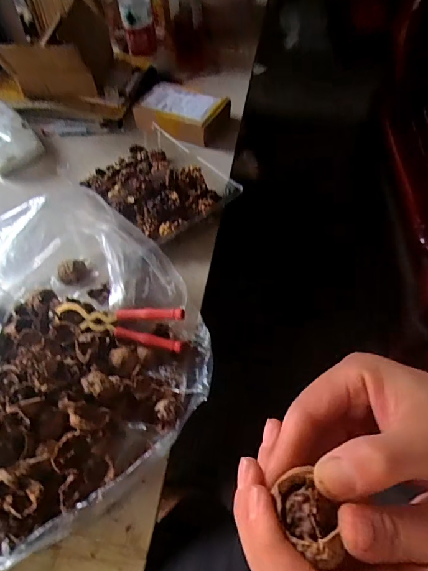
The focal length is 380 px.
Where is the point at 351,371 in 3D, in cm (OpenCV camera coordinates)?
(7.4, 4.6, 20.2)

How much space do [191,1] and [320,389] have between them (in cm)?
78.4

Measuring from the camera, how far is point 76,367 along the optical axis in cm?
39.2

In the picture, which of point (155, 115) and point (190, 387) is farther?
point (155, 115)

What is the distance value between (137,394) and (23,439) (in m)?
0.108

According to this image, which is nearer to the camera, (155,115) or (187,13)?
(155,115)

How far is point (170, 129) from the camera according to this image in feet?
2.076

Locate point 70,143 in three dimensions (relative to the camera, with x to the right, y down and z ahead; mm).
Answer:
(-250, -248, 657)

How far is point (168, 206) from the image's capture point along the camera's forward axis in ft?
1.646

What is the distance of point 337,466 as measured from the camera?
160 millimetres

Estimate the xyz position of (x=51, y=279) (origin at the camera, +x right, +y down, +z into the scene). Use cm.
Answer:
(-21.8, -0.8, 50.5)

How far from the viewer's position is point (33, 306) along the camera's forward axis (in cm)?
45.0

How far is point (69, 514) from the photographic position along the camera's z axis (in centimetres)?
32.2

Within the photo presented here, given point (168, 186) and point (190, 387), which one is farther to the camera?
point (168, 186)

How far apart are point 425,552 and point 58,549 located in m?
0.316

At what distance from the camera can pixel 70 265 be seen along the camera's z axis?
19.30 inches

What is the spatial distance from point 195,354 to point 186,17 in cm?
70.5

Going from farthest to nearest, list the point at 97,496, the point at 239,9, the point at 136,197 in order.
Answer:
1. the point at 239,9
2. the point at 136,197
3. the point at 97,496

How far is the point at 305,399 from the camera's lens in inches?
7.85

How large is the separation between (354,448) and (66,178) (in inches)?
20.92

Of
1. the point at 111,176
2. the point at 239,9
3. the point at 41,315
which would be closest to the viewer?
the point at 41,315

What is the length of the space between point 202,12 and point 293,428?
2.682 feet

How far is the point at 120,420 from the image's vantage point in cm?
37.8
